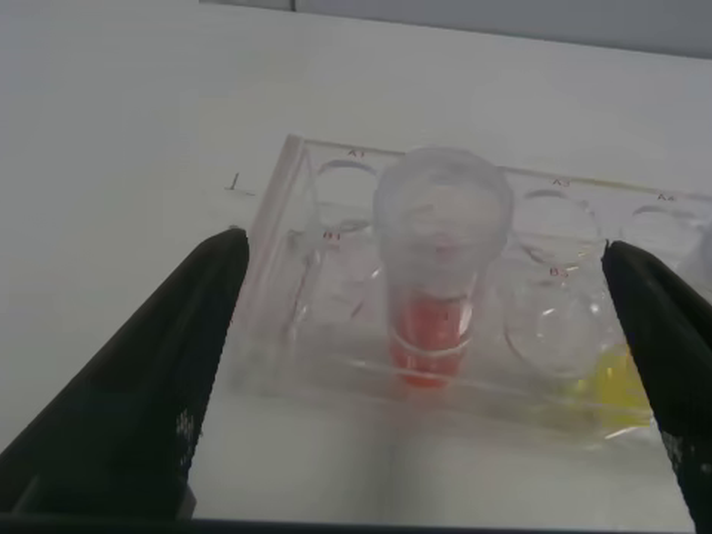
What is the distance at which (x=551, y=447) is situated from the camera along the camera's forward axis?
0.190 metres

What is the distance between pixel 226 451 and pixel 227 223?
118 millimetres

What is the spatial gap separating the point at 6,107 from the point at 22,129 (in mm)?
27

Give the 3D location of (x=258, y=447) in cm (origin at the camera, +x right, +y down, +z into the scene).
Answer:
(-4.0, 7.5, 20.2)

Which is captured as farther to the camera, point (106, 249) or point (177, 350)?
point (106, 249)

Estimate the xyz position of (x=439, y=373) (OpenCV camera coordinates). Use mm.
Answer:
(35, 44, 199)

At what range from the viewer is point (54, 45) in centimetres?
34.9

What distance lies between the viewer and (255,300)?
238 mm

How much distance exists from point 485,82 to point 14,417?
1.000 ft

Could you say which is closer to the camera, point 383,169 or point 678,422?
point 678,422

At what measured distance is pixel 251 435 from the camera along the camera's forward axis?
20.5 centimetres

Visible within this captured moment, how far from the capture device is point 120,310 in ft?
0.793

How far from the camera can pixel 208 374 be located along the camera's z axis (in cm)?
9.7

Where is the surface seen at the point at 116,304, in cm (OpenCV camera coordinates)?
(-11.7, 1.9, 24.4)

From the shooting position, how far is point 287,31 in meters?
0.334

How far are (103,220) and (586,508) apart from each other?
0.272 metres

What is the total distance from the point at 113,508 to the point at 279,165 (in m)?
0.233

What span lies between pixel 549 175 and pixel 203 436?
214mm

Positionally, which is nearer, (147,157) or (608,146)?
(608,146)

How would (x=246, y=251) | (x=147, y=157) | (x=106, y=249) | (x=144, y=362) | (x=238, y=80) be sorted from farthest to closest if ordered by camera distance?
(x=238, y=80), (x=147, y=157), (x=106, y=249), (x=246, y=251), (x=144, y=362)

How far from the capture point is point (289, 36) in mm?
332

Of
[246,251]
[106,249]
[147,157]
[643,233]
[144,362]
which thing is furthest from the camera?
[147,157]

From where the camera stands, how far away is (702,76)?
287mm
